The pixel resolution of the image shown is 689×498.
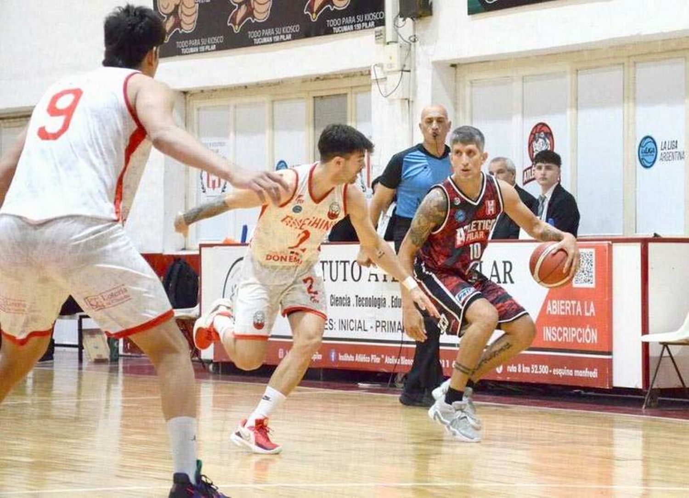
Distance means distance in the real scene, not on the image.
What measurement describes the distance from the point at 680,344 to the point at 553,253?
2.75 metres

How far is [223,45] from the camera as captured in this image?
2310 centimetres

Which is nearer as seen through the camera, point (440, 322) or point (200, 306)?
point (440, 322)

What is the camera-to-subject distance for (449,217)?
12199mm

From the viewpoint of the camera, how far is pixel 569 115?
61.6ft

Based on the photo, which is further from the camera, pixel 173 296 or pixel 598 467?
pixel 173 296

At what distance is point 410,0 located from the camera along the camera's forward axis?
1961 centimetres

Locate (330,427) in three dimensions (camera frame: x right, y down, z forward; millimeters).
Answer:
(-96, 1187, 12558)

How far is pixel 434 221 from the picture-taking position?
1219cm

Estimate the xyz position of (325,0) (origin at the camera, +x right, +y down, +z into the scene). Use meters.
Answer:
(-0.21, -2.80, 21.33)

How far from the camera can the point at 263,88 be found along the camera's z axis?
915 inches

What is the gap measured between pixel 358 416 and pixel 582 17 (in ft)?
19.2

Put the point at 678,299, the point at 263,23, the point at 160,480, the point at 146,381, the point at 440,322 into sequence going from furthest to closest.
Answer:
the point at 263,23 > the point at 146,381 > the point at 678,299 > the point at 440,322 > the point at 160,480

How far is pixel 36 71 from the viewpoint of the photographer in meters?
26.6

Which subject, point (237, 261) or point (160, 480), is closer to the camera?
point (160, 480)

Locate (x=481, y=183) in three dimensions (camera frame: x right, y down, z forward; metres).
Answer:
(0.89, -0.42, 12.28)

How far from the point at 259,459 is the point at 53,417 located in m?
3.69

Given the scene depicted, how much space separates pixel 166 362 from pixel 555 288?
701 centimetres

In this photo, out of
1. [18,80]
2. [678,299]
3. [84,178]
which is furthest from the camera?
[18,80]

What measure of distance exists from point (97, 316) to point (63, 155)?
1.98ft

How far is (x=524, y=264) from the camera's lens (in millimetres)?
15518

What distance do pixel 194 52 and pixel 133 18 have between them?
16512 millimetres

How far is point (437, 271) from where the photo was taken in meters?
12.3
